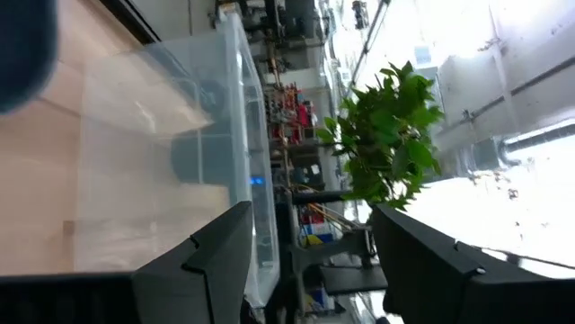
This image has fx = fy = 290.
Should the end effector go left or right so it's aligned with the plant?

Right.

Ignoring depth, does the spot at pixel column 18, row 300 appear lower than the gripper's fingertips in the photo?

Yes.

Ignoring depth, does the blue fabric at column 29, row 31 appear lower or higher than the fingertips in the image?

Higher.

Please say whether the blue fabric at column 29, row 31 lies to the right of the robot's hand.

No.

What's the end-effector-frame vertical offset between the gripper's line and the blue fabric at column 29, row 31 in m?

0.072 meters up.

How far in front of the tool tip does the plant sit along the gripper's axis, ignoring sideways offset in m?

Roughly 0.346 meters.

